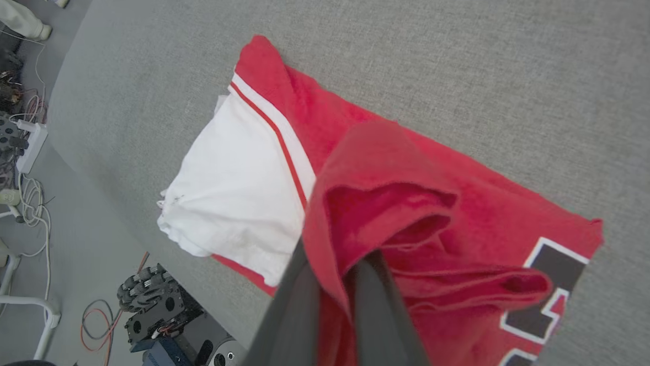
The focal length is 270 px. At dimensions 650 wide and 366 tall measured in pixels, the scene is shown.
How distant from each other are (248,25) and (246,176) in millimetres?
151

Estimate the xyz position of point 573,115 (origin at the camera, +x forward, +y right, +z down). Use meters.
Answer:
(0.140, 0.133, -0.036)

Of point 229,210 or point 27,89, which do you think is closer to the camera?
point 229,210

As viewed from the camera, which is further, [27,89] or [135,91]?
[27,89]

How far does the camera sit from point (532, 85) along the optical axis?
5.89 inches

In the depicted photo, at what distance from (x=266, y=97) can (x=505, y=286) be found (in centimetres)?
18.8

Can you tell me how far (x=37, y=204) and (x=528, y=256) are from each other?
1853 millimetres

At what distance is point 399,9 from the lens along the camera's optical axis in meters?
0.188

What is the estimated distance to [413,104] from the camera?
6.88 inches

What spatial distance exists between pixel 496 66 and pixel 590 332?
0.150 m

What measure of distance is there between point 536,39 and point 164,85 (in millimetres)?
329

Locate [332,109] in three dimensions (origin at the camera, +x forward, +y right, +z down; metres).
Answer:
(0.189, 0.005, -0.052)

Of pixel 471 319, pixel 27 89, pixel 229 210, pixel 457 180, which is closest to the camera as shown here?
pixel 471 319

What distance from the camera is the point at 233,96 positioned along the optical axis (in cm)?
21.3

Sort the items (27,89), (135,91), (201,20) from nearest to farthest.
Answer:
(201,20) → (135,91) → (27,89)

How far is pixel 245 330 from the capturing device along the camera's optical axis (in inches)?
8.87

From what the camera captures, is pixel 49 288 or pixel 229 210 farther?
pixel 49 288

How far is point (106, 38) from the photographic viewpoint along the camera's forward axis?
0.369m

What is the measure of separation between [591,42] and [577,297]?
0.452ft

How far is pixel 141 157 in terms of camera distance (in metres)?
0.300

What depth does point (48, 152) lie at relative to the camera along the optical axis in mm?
1299

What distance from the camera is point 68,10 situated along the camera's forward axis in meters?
1.344

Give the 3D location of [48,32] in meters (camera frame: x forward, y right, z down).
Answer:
(1.406, -1.540, -0.836)
